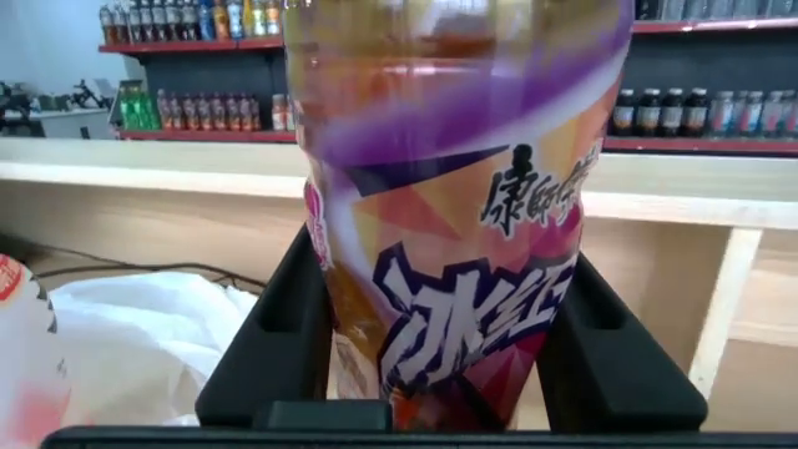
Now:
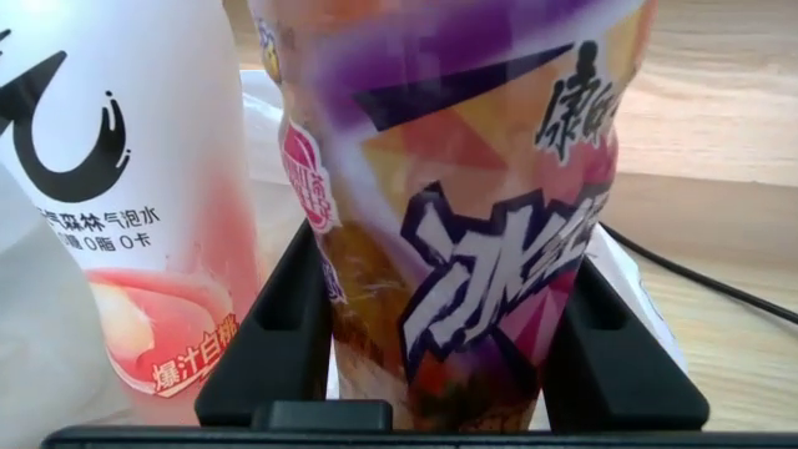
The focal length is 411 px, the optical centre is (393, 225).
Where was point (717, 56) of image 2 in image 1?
hidden
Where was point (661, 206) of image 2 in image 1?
hidden
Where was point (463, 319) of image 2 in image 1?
moved
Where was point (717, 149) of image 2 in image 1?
hidden
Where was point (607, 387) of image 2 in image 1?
on the gripper
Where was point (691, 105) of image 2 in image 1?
hidden
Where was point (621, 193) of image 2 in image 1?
hidden
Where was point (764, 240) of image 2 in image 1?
hidden
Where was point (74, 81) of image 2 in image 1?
out of view
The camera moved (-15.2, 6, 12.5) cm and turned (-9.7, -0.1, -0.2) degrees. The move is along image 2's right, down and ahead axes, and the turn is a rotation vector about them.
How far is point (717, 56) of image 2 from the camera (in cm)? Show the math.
Same point in image 1: hidden, so can't triangulate
Depth: about 30.7 cm
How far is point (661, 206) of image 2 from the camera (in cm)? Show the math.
Same point in image 1: hidden, so can't triangulate
Depth: about 31.2 cm
